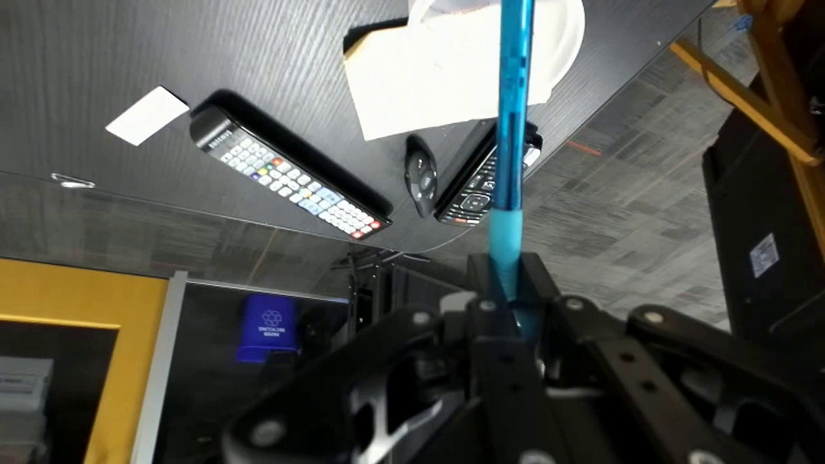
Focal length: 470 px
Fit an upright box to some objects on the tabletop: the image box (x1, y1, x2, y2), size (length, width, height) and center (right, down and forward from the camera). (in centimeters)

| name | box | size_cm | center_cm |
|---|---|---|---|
| black remote control | [190, 106, 391, 240] | [20.9, 4.3, 2.5] | [-10.8, -5.3, 45.3] |

